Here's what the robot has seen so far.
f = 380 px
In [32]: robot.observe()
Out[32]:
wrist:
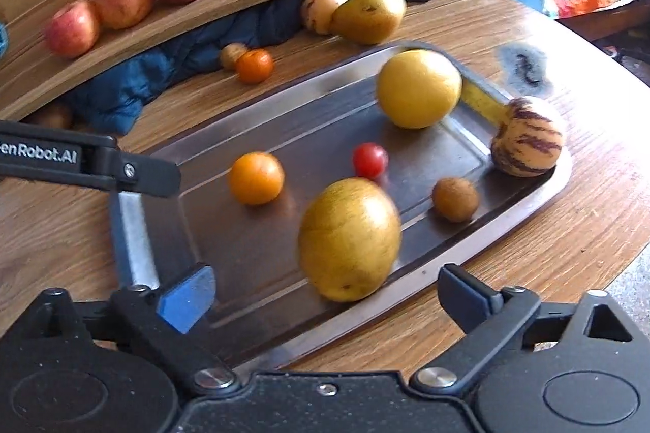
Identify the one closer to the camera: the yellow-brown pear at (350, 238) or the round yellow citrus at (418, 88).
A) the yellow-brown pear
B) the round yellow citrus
A
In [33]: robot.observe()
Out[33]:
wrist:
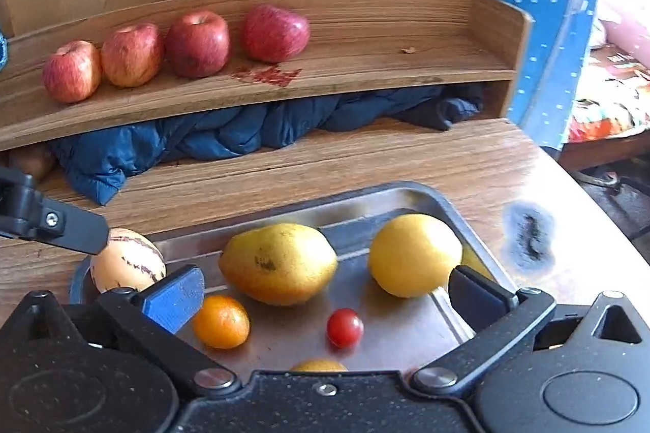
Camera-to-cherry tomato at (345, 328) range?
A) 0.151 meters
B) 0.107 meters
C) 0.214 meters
C
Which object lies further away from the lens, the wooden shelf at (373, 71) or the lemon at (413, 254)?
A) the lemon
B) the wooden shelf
B
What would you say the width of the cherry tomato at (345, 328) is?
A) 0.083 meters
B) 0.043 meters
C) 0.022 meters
C
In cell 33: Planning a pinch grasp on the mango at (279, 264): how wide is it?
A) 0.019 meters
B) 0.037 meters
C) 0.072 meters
C
